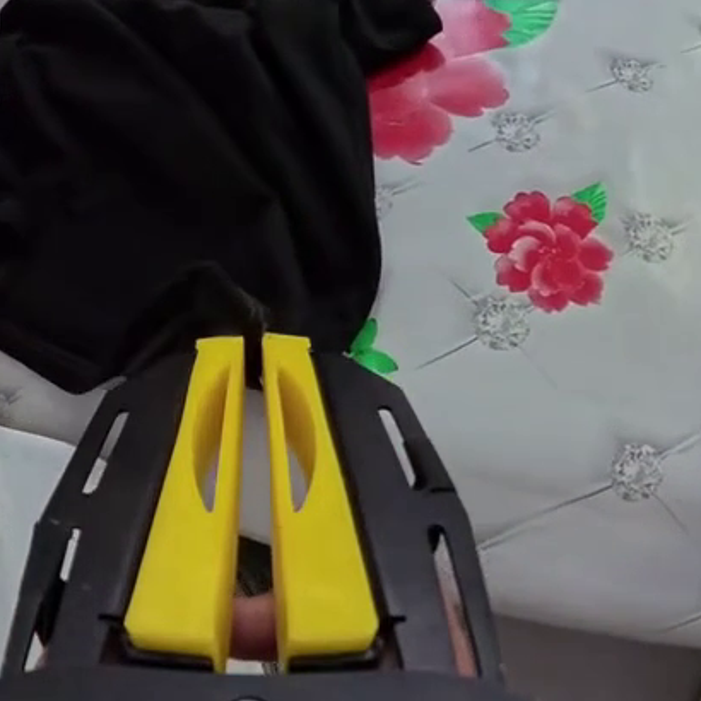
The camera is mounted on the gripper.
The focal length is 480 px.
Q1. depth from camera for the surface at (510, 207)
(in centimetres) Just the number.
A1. 31.4

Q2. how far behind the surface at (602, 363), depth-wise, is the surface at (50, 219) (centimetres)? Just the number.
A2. 4.8

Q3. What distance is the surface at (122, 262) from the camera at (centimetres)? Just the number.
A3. 33.2

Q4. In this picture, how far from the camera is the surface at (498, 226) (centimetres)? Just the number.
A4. 31.3

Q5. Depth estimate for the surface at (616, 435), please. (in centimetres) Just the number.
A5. 27.4

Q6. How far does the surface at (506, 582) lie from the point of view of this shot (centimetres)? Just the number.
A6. 27.7

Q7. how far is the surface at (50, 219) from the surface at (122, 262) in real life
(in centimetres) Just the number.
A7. 8.3

